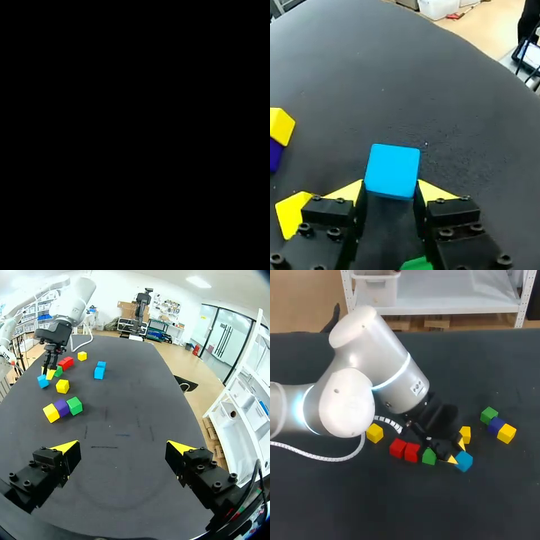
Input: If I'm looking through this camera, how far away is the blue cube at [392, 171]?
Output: Looks like 0.114 meters.
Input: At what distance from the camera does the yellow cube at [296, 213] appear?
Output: 0.107 meters, roughly.
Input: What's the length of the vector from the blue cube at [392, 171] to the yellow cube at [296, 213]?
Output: ~0.076 meters
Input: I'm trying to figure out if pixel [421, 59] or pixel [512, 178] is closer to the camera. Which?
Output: The nearer one is pixel [512, 178].
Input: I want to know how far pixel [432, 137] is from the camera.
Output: Somewhere near 0.157 meters.
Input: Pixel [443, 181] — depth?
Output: Roughly 0.139 meters.
